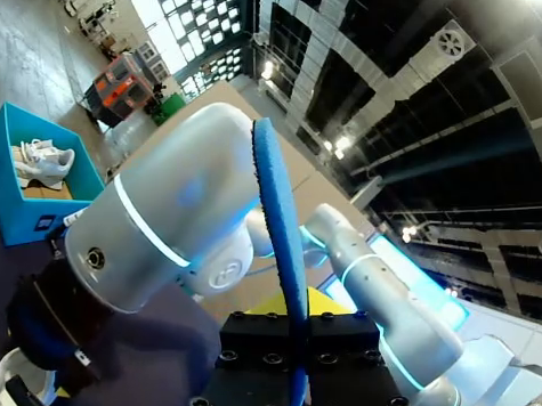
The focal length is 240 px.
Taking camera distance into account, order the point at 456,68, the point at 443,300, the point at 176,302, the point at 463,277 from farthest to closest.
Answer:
the point at 463,277 → the point at 456,68 → the point at 443,300 → the point at 176,302

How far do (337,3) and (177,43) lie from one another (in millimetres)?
5159

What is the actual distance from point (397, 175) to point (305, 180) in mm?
4593

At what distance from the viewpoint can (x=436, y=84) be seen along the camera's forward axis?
3279 millimetres

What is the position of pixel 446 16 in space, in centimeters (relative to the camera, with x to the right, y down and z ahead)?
(261.2, -294.6, 212.7)

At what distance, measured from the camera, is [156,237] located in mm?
151

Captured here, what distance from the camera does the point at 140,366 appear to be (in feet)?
1.348

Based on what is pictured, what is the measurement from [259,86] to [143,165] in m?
9.419

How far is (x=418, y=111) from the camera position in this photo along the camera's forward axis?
13.468 feet

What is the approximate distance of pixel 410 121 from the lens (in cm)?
450.9

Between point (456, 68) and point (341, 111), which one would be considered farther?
point (341, 111)

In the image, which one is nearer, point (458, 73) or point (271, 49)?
point (458, 73)

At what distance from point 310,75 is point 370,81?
212.6 centimetres

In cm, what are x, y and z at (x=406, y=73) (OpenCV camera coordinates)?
(237.6, -235.3, 338.5)

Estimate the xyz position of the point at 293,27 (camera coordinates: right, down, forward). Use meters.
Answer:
(0.452, -4.655, 5.189)

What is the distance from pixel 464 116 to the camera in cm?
314.8

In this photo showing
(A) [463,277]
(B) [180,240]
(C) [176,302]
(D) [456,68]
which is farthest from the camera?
(A) [463,277]

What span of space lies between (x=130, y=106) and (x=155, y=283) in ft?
13.351

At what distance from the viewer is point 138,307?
0.542ft

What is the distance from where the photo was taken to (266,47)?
22.107 feet

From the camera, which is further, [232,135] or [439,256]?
[439,256]

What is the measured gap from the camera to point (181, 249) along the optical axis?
0.543ft

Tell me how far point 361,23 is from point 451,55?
2.168 metres
